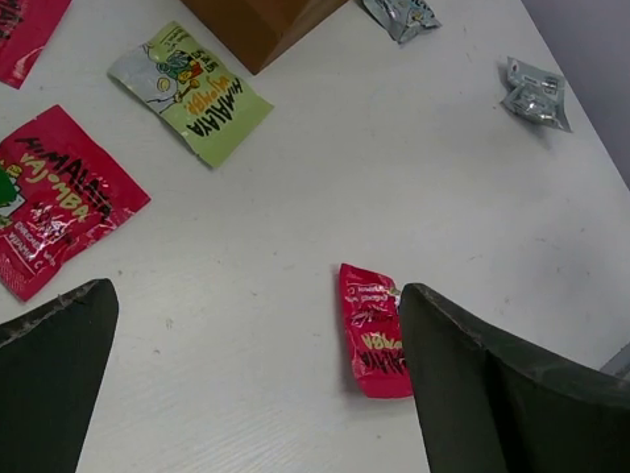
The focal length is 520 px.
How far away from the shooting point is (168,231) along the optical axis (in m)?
0.35

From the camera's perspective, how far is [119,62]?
14.51 inches

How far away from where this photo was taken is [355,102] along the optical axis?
49.4 cm

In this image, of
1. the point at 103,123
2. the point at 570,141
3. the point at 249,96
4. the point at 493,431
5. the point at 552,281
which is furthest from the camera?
the point at 570,141

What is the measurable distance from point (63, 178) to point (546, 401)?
0.31 m

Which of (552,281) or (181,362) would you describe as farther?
(552,281)

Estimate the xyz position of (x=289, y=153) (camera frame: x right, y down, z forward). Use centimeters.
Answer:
(-2.2, -6.9, 43.1)

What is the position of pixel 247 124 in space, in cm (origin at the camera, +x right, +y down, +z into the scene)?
(-5.5, -9.0, 41.5)

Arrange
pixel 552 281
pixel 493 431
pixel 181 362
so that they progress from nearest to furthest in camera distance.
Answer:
pixel 493 431, pixel 181 362, pixel 552 281

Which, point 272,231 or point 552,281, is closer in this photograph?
point 272,231

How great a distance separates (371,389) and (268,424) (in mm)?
79

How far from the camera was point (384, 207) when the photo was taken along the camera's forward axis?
1.531 feet

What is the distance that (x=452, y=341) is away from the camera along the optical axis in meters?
0.11

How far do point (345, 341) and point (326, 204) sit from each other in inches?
4.45

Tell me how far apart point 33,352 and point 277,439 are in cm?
27.0

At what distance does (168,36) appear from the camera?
1.313 feet

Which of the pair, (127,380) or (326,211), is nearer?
(127,380)

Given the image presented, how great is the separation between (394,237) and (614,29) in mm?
512

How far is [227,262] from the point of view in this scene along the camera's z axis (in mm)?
366

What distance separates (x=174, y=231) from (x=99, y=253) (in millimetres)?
54

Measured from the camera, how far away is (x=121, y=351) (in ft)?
1.01

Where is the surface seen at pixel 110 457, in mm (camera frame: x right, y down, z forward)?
(-117, 126, 285)

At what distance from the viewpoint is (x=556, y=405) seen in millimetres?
69
